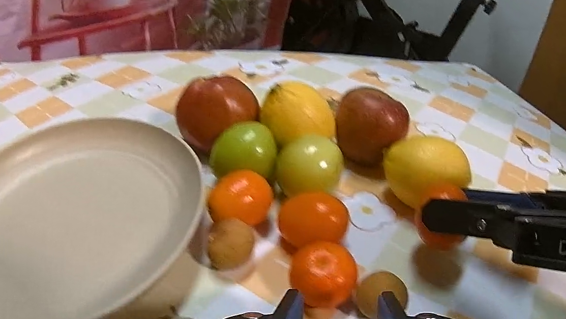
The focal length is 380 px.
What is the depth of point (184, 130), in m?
0.274
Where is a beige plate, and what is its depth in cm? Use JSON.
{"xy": [56, 217], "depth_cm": 20.4}
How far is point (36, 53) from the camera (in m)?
0.591
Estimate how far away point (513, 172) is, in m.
0.362
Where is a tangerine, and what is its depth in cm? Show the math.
Pixel: (323, 281)
Opposite edges: (289, 273), (357, 276)
Apparent size = √((357 - 289)² + (276 - 273)²) = 68 px
Physical size ≈ 3.6 cm
Distance from the camera = focal length × physical size / apparent size = 380 × 3.6 / 68 = 20.1 cm
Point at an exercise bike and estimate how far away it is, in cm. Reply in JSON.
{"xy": [376, 2], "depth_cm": 120.0}
